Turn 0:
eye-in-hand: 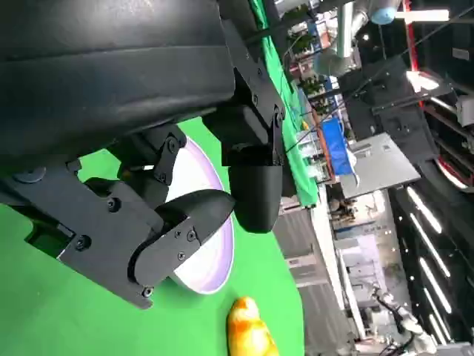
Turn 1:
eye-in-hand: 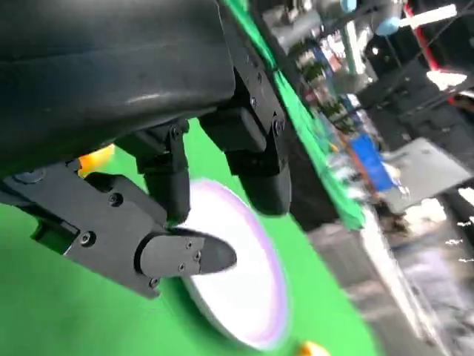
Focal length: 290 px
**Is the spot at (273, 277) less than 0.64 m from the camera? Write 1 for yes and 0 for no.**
1

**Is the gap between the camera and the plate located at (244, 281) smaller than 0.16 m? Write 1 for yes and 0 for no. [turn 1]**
0

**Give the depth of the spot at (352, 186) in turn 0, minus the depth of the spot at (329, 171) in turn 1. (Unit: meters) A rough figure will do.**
0.4 m

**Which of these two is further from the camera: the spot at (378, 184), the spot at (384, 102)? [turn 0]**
the spot at (384, 102)

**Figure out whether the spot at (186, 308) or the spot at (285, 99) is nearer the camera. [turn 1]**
the spot at (186, 308)

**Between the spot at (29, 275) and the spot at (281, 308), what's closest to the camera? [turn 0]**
the spot at (29, 275)

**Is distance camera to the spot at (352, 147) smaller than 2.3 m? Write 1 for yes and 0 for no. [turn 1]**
1

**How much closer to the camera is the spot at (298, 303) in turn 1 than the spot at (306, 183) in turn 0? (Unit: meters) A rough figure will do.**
0.6 m

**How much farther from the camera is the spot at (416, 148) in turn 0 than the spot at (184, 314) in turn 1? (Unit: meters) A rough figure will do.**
1.9 m

